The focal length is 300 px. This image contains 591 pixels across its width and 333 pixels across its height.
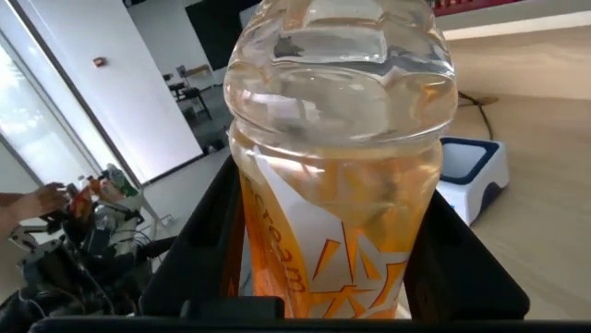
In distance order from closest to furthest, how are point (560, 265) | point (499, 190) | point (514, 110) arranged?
1. point (560, 265)
2. point (499, 190)
3. point (514, 110)

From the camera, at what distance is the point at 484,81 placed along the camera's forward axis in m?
0.700

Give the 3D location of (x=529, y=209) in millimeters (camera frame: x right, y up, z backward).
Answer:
(298, -56, -384)

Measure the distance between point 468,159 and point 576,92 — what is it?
1.091 ft

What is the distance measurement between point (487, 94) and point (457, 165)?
1.279 ft

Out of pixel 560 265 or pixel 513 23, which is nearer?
pixel 560 265

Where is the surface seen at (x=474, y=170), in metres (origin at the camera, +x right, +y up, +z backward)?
(0.231, -0.006, -0.391)

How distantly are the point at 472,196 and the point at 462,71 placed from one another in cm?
48.2

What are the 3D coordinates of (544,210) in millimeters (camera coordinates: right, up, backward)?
(309, -55, -375)

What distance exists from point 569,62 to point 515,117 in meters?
0.121

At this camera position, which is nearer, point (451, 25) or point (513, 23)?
point (513, 23)

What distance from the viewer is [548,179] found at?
0.412 metres

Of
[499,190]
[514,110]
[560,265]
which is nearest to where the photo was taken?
[560,265]

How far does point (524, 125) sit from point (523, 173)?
14.8 cm

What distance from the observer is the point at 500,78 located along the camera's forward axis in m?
0.665

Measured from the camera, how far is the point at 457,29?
1.886 feet

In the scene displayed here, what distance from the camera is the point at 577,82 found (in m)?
0.541

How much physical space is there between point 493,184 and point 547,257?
0.111 metres

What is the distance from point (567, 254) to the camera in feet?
1.045

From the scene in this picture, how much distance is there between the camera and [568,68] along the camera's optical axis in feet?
1.785

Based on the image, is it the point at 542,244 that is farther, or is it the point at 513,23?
the point at 513,23

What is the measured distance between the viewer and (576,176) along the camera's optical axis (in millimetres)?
399

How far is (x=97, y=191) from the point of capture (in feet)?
5.240
